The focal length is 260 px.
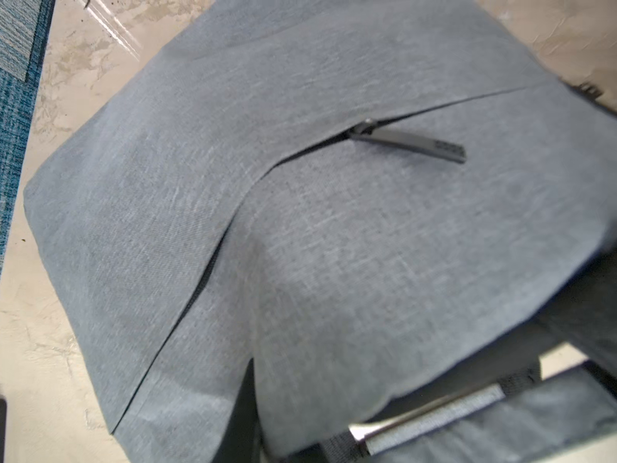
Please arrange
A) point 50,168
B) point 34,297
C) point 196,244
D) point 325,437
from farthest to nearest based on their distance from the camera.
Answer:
point 34,297, point 50,168, point 196,244, point 325,437

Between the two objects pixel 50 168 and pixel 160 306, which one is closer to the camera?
pixel 160 306

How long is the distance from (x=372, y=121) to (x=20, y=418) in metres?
0.414

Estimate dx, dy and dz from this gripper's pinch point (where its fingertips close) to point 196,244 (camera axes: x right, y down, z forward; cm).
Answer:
(-4.6, -4.2, 2.9)

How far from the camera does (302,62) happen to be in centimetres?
14.4

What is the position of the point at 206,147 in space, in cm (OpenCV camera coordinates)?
(-5.6, -4.3, 13.5)

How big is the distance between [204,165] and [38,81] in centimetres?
38.9

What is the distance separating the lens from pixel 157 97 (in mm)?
175

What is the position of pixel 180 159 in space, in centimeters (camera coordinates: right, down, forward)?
(-7.5, -4.0, 14.3)

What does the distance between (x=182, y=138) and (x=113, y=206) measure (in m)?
0.067

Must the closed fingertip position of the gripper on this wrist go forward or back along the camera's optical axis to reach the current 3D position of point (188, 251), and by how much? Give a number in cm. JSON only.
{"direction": "forward", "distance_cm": 3.1}

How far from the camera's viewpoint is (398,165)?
100 millimetres

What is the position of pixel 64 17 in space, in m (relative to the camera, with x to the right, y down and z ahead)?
(-0.324, -0.268, 0.302)

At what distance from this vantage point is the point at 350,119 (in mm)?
113

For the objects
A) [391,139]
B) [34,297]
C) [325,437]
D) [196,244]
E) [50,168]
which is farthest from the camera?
[34,297]

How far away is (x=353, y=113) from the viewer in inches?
4.52

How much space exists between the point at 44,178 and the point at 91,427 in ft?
0.746

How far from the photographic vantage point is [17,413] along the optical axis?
0.238 meters

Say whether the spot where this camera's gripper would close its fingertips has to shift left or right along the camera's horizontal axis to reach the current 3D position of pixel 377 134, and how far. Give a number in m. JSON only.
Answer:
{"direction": "right", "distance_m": 0.038}

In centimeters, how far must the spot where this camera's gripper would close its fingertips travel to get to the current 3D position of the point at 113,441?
25.2

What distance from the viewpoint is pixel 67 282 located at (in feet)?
0.596

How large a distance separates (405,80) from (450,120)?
3.0 cm

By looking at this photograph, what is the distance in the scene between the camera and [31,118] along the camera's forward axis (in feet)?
0.991

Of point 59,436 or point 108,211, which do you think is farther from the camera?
point 59,436

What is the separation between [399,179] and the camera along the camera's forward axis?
0.098m

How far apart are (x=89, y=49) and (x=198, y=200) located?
33.7 centimetres
